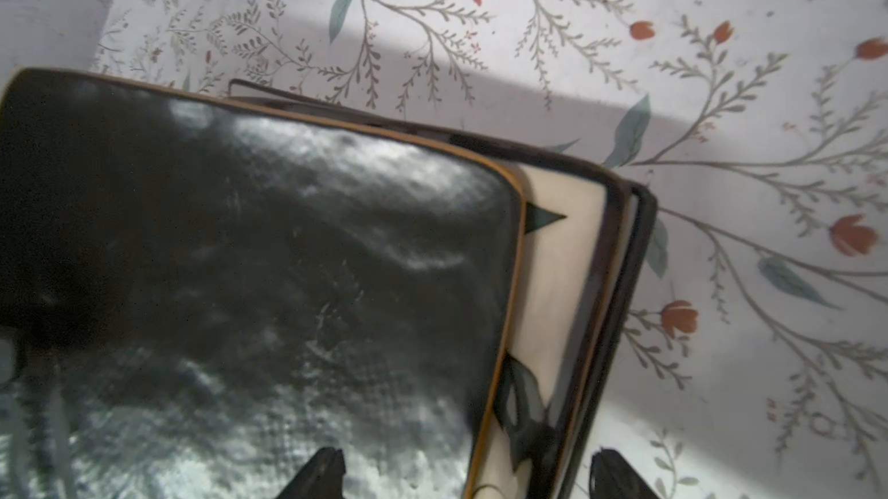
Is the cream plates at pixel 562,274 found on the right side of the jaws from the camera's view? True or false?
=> True.
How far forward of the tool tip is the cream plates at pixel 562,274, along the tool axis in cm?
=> 3.5 centimeters.
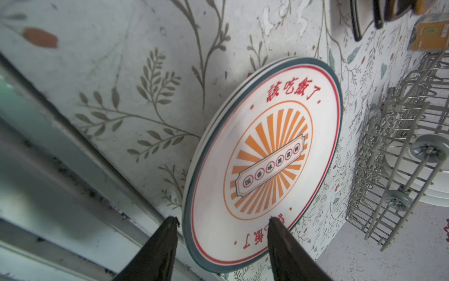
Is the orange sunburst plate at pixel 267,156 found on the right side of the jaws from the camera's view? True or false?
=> True.
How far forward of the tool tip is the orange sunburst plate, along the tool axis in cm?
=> 5.2 centimeters.
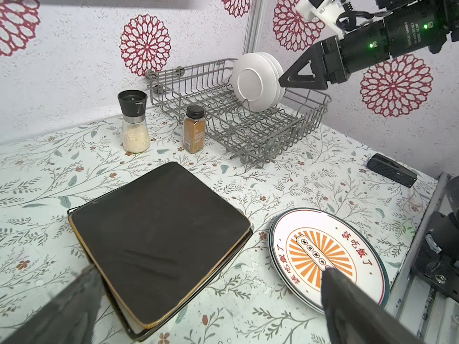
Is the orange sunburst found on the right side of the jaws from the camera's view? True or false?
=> True.
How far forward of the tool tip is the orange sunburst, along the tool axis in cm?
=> 21.9 centimeters.
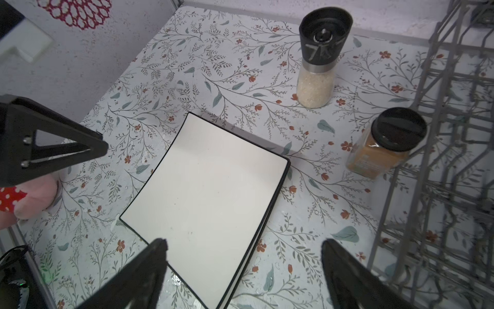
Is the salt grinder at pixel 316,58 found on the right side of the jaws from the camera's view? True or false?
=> True.
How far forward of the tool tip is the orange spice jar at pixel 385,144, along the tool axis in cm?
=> 10.0 centimeters.
